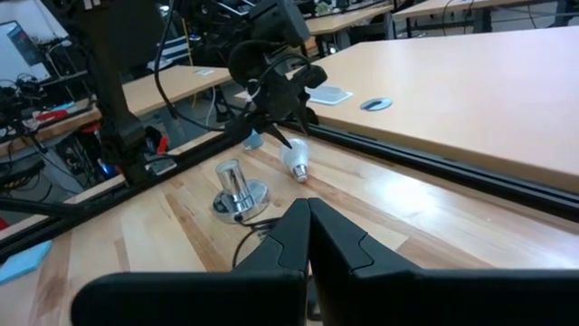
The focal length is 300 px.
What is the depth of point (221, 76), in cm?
177.1
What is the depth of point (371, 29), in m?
3.147
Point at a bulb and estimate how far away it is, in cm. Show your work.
Pixel: (294, 157)
Endpoints: (281, 160), (308, 160)
Size in pixels = 308 - 281 = 27 px
True size ≈ 5.2 cm
Distance from the camera = focal length · true size / size in pixels = 300 · 5.2 / 27 = 57.8 cm
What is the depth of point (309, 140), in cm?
65.9
